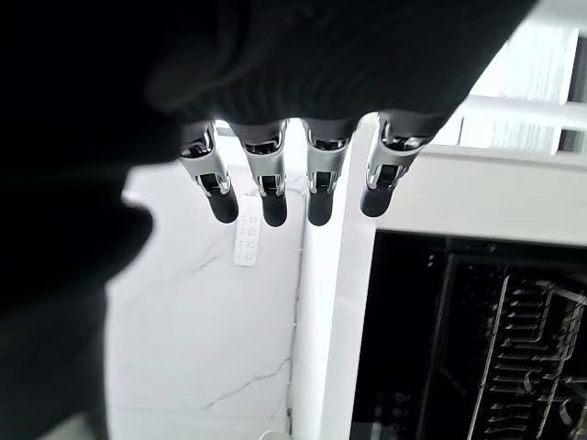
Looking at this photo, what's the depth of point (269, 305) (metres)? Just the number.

0.741

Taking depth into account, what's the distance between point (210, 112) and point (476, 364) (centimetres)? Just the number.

57.4

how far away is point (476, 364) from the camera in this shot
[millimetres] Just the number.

468

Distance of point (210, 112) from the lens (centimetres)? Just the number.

6.4

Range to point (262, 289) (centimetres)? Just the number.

73.8

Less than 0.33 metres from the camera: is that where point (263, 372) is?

No.

